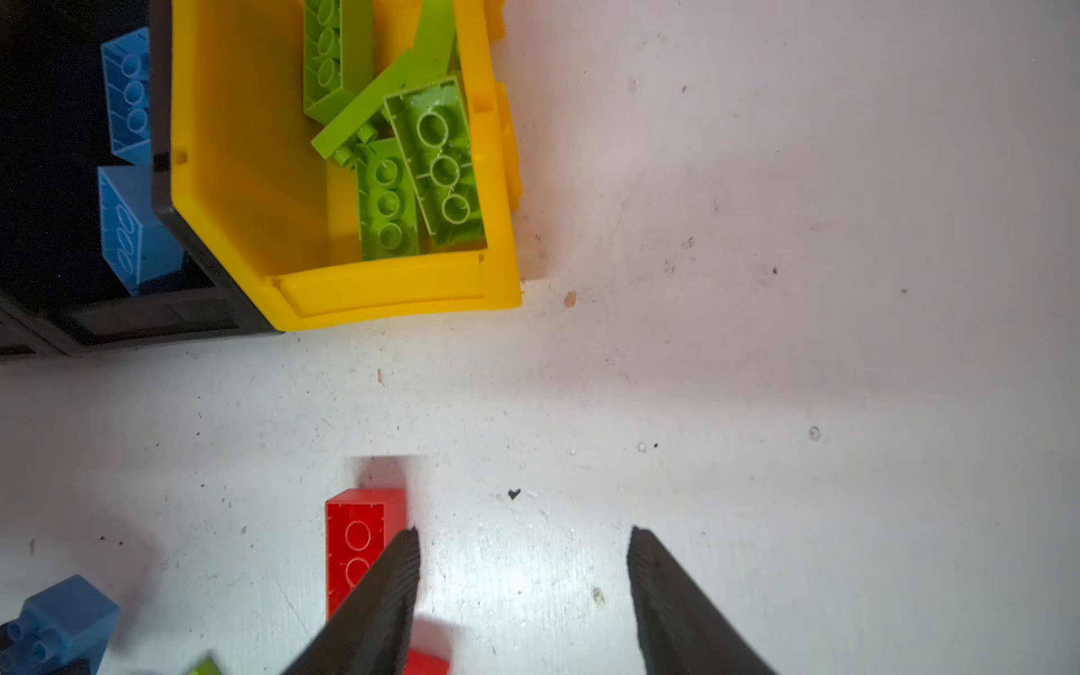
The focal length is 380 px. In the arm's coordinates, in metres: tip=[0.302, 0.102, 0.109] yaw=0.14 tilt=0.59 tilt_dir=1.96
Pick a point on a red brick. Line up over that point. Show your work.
Red brick: pixel (361, 526)
Spot straight below the gripper: (546, 463)
Offset right in the image ≈ -0.087 m
Offset up in the image ≈ -0.026 m
Image right, in the arm's axes = (cos(yaw), sin(yaw)) = (cos(0.14), sin(0.14)) = (0.990, 0.140)
Image up, in the arm's axes = (-sin(yaw), cos(yaw)) = (-0.140, 0.990)
Move = offset right × image right + offset up × image up = -0.087 × (0.990, 0.140) + (-0.026) × (-0.140, 0.990) = (-0.082, -0.038) m
Goal = tip + move = (0.302, 0.102) + (-0.082, -0.038) = (0.220, 0.064) m
Distance to move = √((-0.082)² + (-0.038)²) = 0.090 m
Lined up to begin with (within 0.02 m)? 0.090 ≥ 0.02, so no
